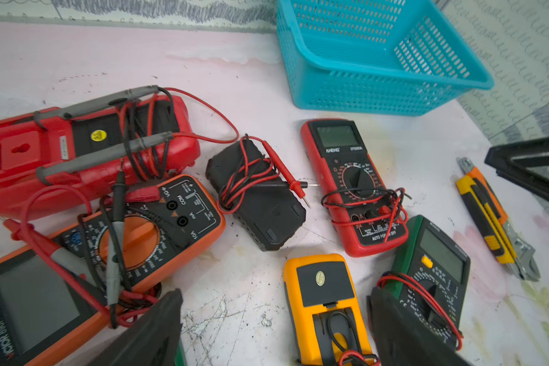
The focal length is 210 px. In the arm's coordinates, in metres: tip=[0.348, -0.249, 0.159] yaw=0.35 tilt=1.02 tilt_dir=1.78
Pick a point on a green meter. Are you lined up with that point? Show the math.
Green meter: at (432, 259)
Where the gripper would land, going straight down: (245, 311)
Gap right in the image ≈ 0.229 m
Gap up in the image ≈ 0.054 m
Image right, in the arm's axes = (cos(yaw), sin(yaw)) = (cos(0.35), sin(0.35)) = (0.939, 0.343)
Image up, in the arm's axes = (-sin(yaw), cos(yaw)) = (-0.343, 0.939)
Move = gap right * image right + gap up * image up = 0.229 * (0.939, 0.343) + 0.054 * (-0.343, 0.939) = (0.197, 0.129) m
Target = tip + move = (0.348, -0.249) + (0.197, 0.129) = (0.545, -0.120) m
Length of the move = sqrt(0.197^2 + 0.129^2) = 0.235 m
Lined up (within 0.02 m)? 0.235 >= 0.02, so no
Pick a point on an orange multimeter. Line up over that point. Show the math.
Orange multimeter: at (330, 330)
Where the gripper would land, going straight down: (245, 311)
Gap right in the image ≈ 0.076 m
Gap up in the image ≈ -0.015 m
Image right, in the arm's axes = (cos(yaw), sin(yaw)) = (cos(0.35), sin(0.35)) = (0.939, 0.343)
Image up, in the arm's axes = (-sin(yaw), cos(yaw)) = (-0.343, 0.939)
Move = gap right * image right + gap up * image up = 0.076 * (0.939, 0.343) + (-0.015) * (-0.343, 0.939) = (0.077, 0.012) m
Target = tip + move = (0.348, -0.249) + (0.077, 0.012) = (0.425, -0.237) m
Length of the move = sqrt(0.077^2 + 0.012^2) = 0.078 m
Already lined up (within 0.02 m)? 0.078 >= 0.02, so no
